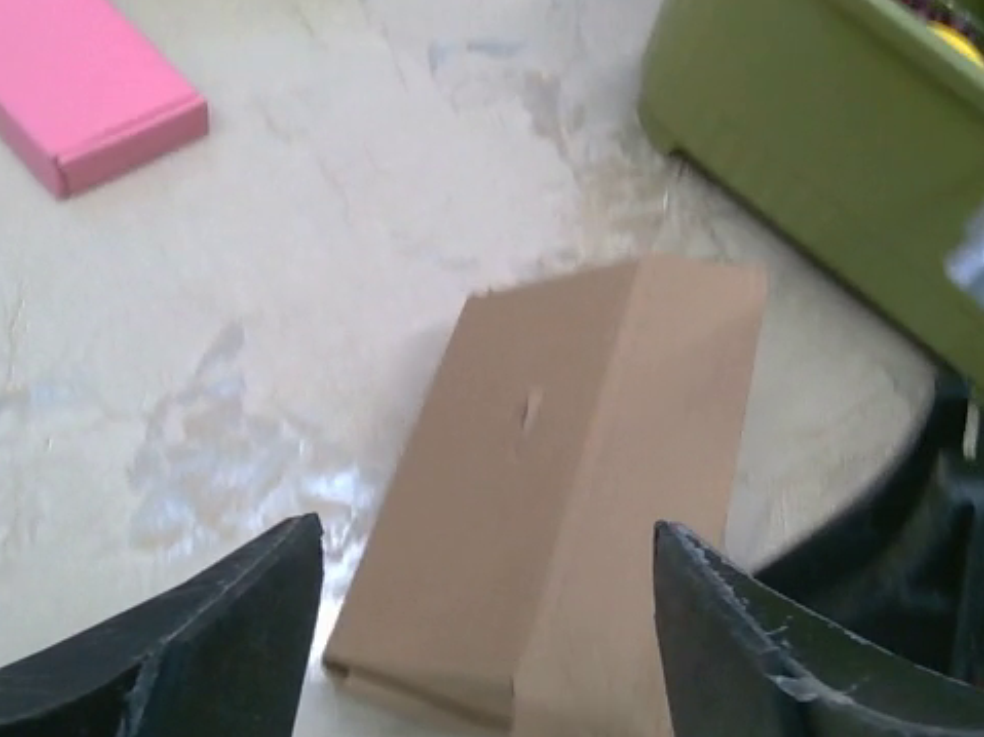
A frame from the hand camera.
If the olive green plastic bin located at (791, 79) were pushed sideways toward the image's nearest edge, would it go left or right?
right
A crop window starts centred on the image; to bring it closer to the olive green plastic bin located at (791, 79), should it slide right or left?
right
